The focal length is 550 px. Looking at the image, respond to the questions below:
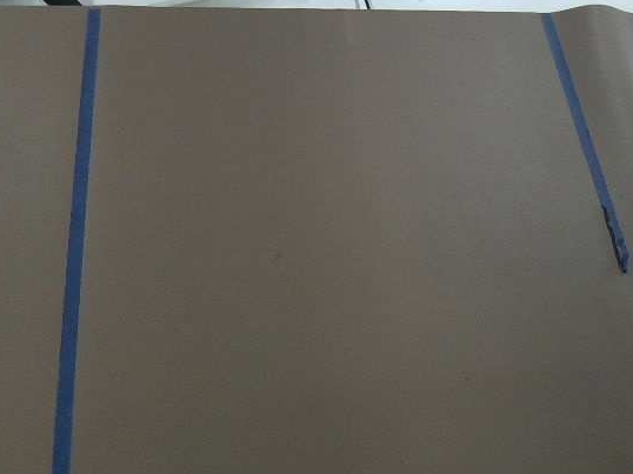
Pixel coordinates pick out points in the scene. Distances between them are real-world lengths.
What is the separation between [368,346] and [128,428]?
6.32 inches

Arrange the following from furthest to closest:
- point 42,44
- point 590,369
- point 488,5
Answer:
point 488,5
point 42,44
point 590,369

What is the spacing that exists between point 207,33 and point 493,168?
0.258 metres

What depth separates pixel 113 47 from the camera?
1.424 ft

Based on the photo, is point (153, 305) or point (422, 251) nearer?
point (153, 305)

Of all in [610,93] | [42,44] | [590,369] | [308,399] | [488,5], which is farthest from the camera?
[488,5]

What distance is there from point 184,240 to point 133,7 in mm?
210

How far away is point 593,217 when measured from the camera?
43.0cm

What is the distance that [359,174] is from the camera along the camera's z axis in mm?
420

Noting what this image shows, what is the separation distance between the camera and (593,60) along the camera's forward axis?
48.4cm

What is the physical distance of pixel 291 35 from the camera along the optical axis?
0.458 m

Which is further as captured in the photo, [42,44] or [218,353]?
[42,44]

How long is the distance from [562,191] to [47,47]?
0.423 meters

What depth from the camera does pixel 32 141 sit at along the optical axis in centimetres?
39.9

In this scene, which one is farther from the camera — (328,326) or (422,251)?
(422,251)

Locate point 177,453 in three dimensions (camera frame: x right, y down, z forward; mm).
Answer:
(-85, 132, 338)

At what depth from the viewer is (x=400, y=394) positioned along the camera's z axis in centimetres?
36.5

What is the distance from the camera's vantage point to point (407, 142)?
434mm

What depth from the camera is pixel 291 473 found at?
0.342 meters

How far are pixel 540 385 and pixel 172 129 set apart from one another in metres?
0.324

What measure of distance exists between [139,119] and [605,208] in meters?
0.372

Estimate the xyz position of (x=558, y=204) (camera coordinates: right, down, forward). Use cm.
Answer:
(19.2, -2.6, 43.0)

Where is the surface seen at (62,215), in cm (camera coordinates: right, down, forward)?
(-17.6, -1.5, 38.3)
